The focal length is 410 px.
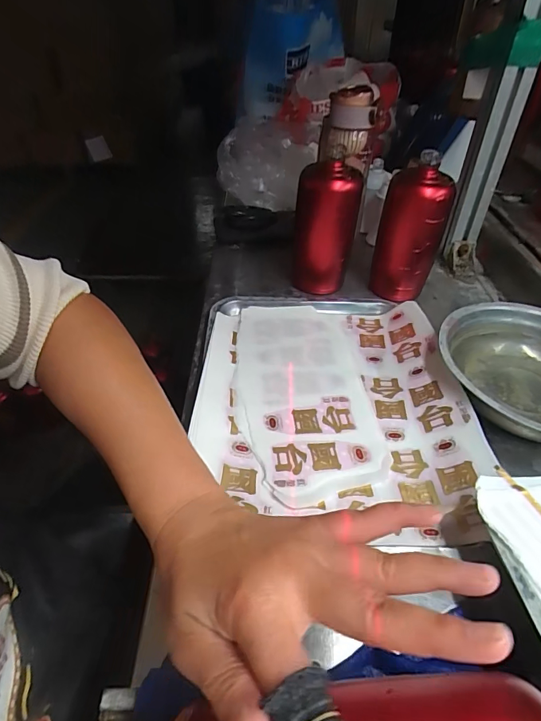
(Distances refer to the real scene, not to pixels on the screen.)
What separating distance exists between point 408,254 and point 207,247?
1813 mm

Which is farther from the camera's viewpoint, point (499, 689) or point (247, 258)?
point (247, 258)

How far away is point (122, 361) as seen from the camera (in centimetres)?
30.9

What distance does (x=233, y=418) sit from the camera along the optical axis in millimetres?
410

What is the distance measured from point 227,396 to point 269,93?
988 mm

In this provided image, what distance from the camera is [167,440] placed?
27.4 cm

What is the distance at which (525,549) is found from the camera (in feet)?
0.891

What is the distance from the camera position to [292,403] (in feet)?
1.414

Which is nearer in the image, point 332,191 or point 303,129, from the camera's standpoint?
point 332,191

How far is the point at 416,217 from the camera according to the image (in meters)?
0.508

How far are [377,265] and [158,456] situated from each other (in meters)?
0.427

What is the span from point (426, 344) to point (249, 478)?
0.260 metres

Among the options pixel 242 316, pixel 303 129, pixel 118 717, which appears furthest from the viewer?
pixel 303 129

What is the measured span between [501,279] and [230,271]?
455 mm

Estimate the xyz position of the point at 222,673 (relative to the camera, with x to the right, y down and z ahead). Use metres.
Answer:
(-0.020, 0.128, 0.169)

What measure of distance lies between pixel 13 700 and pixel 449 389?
414mm

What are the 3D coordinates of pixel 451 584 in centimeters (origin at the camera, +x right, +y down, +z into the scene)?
(8.2, 10.1, 18.7)

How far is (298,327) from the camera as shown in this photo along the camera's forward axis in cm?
53.0

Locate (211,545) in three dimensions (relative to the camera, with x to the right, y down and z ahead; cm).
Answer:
(-3.1, 9.7, 21.7)

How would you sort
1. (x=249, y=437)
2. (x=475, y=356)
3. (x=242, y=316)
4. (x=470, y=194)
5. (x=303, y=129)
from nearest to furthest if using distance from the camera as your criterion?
(x=249, y=437), (x=475, y=356), (x=242, y=316), (x=470, y=194), (x=303, y=129)

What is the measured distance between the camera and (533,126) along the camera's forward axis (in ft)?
3.976

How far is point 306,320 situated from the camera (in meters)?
0.543
